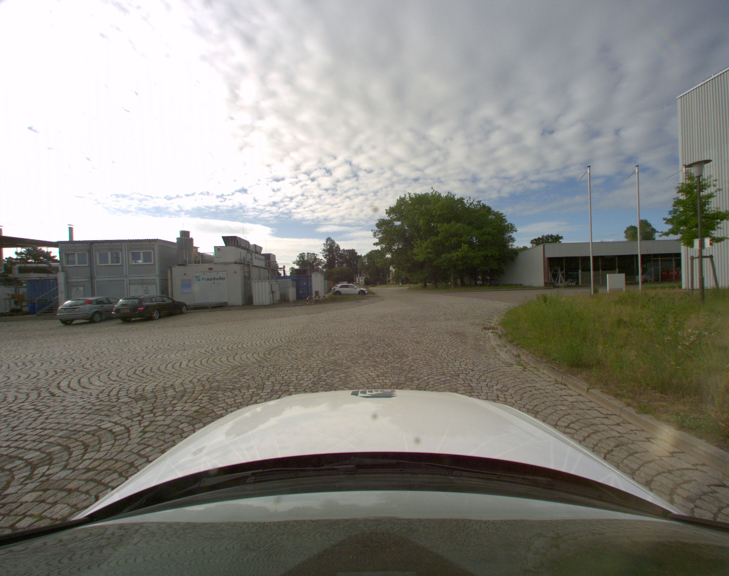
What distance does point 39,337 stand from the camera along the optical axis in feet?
36.7

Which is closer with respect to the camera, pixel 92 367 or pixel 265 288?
pixel 92 367

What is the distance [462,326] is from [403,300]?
1389 centimetres

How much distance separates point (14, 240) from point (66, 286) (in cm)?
1107

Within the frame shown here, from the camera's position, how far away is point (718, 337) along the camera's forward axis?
578 centimetres

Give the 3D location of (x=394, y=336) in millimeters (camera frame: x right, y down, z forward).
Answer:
(752, 1466, 8152)

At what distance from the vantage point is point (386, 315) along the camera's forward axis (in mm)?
13125

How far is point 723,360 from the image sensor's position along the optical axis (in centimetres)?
427

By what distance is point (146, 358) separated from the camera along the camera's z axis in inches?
236

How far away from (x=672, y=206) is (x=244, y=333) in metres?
20.2

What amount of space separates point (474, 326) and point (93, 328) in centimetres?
1792

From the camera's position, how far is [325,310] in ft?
61.3

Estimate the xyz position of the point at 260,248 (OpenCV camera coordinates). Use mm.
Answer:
(-12212, -4212, 30557)

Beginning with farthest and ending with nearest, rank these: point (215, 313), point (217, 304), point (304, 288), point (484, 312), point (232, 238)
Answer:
point (304, 288)
point (232, 238)
point (217, 304)
point (215, 313)
point (484, 312)

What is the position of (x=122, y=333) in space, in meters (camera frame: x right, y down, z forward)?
(-10.09, 1.89, 11.14)

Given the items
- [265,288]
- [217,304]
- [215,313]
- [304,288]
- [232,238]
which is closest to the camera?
[215,313]

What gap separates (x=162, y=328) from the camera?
12.8 m

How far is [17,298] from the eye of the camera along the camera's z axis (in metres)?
25.5

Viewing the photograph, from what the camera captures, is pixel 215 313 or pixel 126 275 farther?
pixel 126 275

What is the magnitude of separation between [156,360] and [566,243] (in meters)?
42.2

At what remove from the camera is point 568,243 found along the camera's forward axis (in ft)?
115

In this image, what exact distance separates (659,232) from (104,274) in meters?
36.4

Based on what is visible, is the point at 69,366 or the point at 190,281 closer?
the point at 69,366
